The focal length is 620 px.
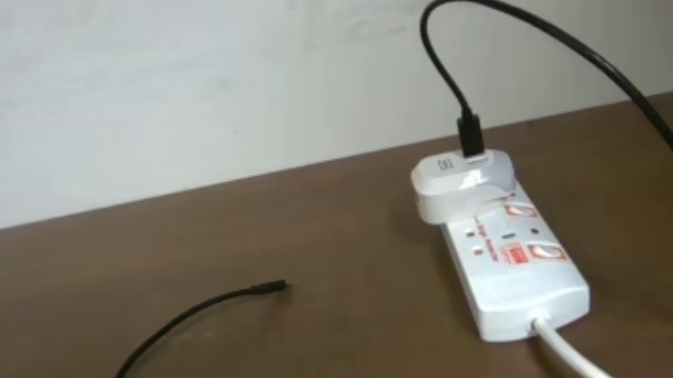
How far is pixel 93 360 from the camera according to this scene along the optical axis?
1.334ft

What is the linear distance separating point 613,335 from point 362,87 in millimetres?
343

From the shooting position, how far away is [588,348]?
0.322m

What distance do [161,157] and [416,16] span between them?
0.928 feet

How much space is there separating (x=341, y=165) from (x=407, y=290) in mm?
224

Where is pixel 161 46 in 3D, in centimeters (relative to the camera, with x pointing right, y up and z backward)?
(-16.0, 13.0, -57.0)

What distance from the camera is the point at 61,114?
595 mm

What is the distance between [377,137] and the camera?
0.618 meters

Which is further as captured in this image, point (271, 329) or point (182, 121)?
point (182, 121)

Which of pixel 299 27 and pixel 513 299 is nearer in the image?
pixel 513 299

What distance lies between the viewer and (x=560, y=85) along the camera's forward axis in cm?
60.0

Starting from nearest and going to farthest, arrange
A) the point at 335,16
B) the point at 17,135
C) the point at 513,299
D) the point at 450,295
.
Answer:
1. the point at 513,299
2. the point at 450,295
3. the point at 335,16
4. the point at 17,135

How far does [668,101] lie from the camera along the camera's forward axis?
584 mm

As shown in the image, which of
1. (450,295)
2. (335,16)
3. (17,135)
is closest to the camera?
(450,295)

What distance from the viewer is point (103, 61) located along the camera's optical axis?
1.885ft

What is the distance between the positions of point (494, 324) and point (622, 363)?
6.7cm

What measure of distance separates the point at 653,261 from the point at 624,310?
0.054 m

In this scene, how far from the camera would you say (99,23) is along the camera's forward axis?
1.834 ft

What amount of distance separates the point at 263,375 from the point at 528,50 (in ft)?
1.309

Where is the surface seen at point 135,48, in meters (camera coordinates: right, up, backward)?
(-0.184, 0.128, -0.570)

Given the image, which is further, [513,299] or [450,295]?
[450,295]

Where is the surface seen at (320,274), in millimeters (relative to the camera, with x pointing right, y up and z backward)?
(-12, -62, -441)

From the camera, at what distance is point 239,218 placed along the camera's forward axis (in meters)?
0.550
